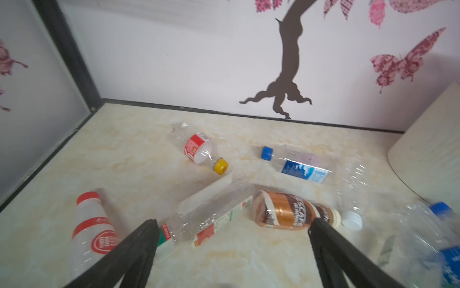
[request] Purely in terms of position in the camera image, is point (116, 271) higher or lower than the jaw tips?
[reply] Point (116, 271) is lower in the camera image.
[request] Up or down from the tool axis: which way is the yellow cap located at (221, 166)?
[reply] In the gripper's frame, the vertical direction toward the yellow cap located at (221, 166) is down.
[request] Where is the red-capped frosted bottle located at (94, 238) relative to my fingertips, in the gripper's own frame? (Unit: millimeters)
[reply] Shift 181 millimeters left, 119 millimeters down and 71 millimeters forward.
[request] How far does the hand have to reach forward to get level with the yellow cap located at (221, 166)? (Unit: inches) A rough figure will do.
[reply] 8 inches ahead.
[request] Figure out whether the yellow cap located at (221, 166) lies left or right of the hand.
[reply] Left, judging by the image.
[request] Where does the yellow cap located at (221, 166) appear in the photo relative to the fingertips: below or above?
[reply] The yellow cap located at (221, 166) appears above the fingertips in the photo.
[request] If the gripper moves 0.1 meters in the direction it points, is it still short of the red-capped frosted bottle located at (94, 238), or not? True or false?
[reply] false
